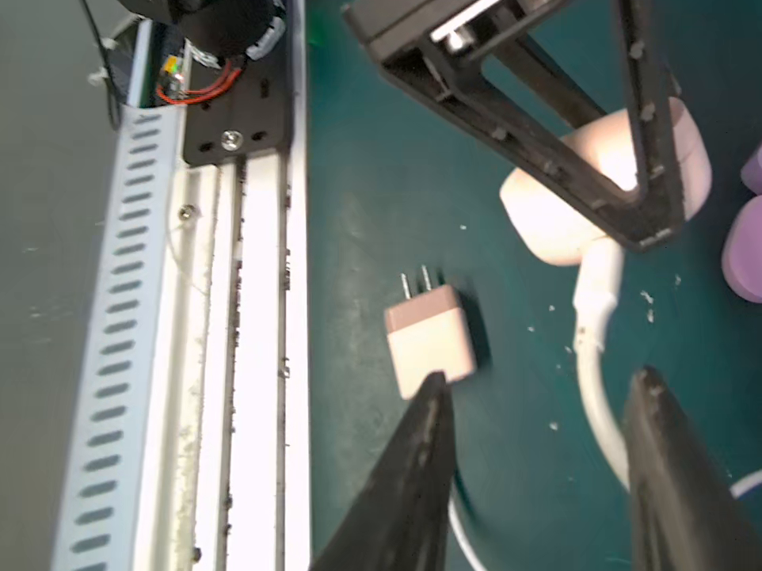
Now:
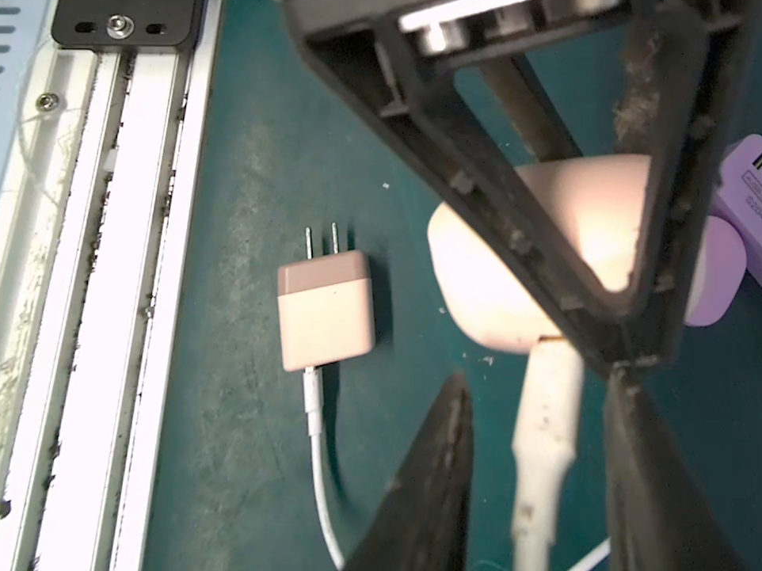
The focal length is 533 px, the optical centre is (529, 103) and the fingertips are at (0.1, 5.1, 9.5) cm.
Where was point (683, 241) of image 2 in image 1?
[661, 137]
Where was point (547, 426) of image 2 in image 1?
[597, 285]
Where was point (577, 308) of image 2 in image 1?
[602, 205]
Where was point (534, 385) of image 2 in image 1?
[586, 266]
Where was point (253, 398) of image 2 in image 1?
[380, 432]
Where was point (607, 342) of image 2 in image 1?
[632, 228]
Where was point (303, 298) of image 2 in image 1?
[408, 332]
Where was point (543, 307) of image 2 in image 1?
[583, 213]
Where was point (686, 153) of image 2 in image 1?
[633, 71]
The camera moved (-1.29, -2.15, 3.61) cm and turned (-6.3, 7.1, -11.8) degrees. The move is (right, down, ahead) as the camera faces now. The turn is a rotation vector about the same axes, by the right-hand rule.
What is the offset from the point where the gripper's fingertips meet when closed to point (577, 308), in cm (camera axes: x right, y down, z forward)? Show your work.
Same point in image 1: (602, 205)
Lens distortion: small
With the camera's turn undone = (602, 205) rotated by (6.3, -7.1, 11.8) degrees = (519, 151)
Parallax in y = 151 - 308 = -157 px
Pixels from centre = 151 - 103 = 48 px
Depth = (focal length · move down - pixels from centre · move ahead) / parallax = (533 · (-2.15) - 48 · 3.61) / (-157) = (-1145.95 - 173.28) / (-157) = -1319.23 / (-157) = 8.4 cm
Right of the camera ≈ 0.8 cm
Down from the camera ≈ 3.0 cm
From the fingertips = (right, down, depth) - fingertips = (0.8, 3.0, 8.4) - (0.1, 5.1, 9.5) = (0.7, -2.1, -1.1) cm
If I closed now, would that point be between the fingertips? no
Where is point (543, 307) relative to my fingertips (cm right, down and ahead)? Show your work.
Same point in image 1: (583, 213)
Lens distortion: small
With the camera's turn undone = (583, 213) rotated by (6.3, -7.1, 11.8) degrees = (500, 155)
Parallax in y = 155 - 307 = -152 px
Pixels from centre = 155 - 103 = 52 px
Depth = (focal length · move down - pixels from centre · move ahead) / parallax = (533 · (-2.15) - 52 · 3.61) / (-152) = (-1145.95 - 187.72) / (-152) = -1333.67 / (-152) = 8.8 cm
Right of the camera ≈ 0.2 cm
Down from the camera ≈ 3.2 cm
From the fingertips = (right, down, depth) - fingertips = (0.2, 3.2, 8.8) - (0.1, 5.1, 9.5) = (0.1, -1.9, -0.7) cm
If I closed now, would that point be between the fingertips? no
